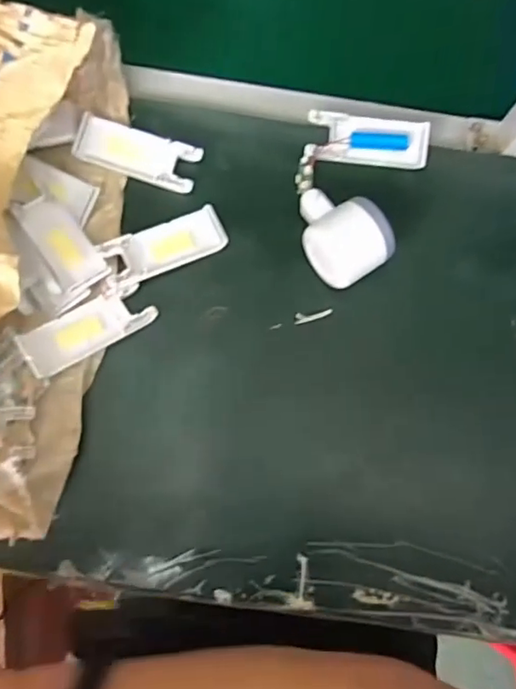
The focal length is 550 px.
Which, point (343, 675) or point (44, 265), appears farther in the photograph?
point (44, 265)

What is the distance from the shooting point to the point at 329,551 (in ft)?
1.41

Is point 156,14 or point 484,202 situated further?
point 156,14

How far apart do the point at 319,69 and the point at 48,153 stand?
0.56 m

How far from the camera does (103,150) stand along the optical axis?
0.47 metres

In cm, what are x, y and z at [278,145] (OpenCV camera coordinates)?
(1.8, -17.7, 49.0)

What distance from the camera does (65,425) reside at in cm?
42.3

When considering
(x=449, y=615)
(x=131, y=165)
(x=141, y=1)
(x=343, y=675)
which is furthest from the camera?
(x=141, y=1)

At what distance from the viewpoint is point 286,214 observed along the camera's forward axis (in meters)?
0.48

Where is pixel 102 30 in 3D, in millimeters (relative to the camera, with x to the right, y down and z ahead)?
(-128, -258, 453)

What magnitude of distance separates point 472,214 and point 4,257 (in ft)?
1.26

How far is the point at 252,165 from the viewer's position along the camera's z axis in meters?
0.49

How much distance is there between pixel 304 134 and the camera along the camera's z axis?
1.606ft

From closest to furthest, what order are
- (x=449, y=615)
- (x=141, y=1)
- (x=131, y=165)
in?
1. (x=449, y=615)
2. (x=131, y=165)
3. (x=141, y=1)

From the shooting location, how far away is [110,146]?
0.47m

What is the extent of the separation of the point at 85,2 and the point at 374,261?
2.750 ft

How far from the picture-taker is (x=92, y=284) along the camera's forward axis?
450mm

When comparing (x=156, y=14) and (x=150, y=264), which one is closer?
(x=150, y=264)

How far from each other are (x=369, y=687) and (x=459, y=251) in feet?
1.13

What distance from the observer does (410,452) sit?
469mm

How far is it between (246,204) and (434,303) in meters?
0.18

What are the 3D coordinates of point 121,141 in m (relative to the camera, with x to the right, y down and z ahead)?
(-0.117, -0.173, 0.470)

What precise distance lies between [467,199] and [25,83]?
37.0cm
